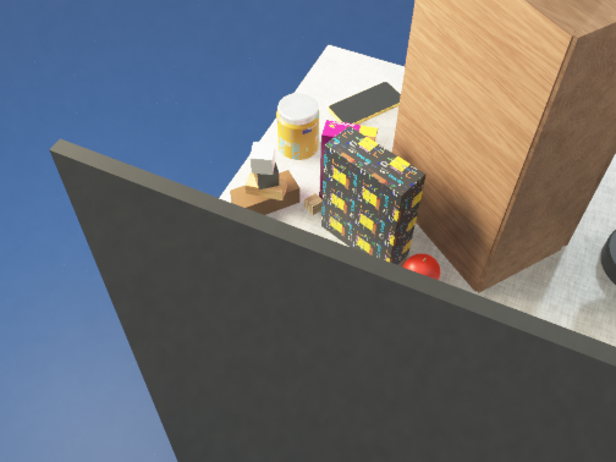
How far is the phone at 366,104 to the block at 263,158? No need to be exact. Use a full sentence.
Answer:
The distance of the phone at 366,104 from the block at 263,158 is about 36 cm.
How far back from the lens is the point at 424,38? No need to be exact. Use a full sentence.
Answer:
The point at 424,38 appears at a camera distance of 97 cm.
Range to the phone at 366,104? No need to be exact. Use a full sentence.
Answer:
Relative to the camera, the phone at 366,104 sits at a depth of 140 cm.
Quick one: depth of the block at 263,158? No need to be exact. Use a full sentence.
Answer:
The picture puts the block at 263,158 at a depth of 113 cm.
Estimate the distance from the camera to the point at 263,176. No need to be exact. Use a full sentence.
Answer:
The point at 263,176 appears at a camera distance of 116 cm.
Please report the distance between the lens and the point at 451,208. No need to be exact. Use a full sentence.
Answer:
The distance between the lens and the point at 451,208 is 109 cm.
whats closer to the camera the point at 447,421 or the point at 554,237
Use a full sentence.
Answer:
Of the point at 447,421 and the point at 554,237, the one in front from the camera's view is the point at 447,421.
